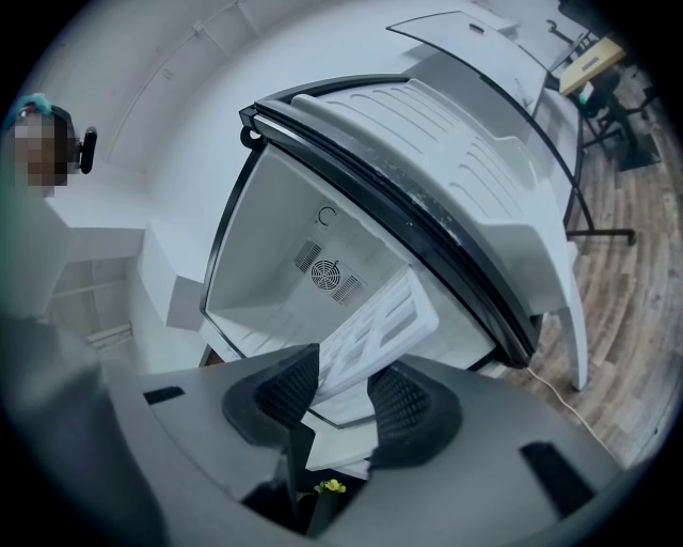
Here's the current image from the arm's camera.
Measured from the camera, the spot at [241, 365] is 0.07 m away.
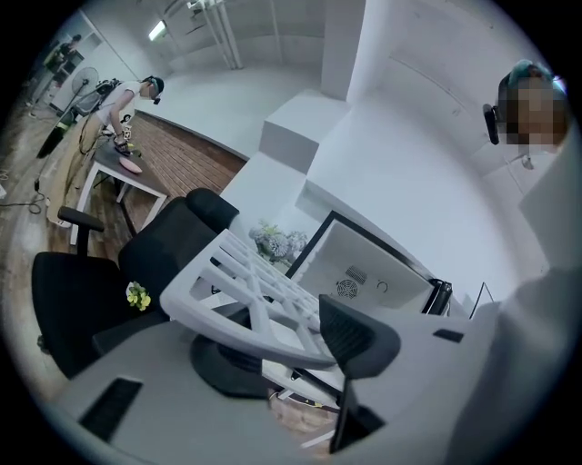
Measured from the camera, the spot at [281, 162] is 0.81 m away.
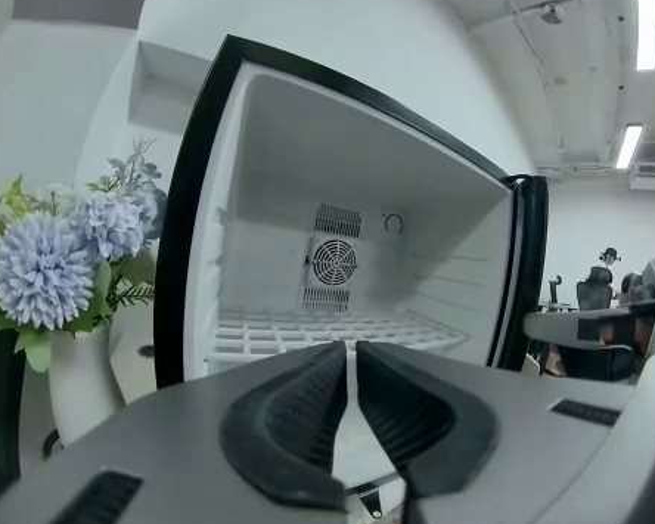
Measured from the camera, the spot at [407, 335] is 0.31 m away.
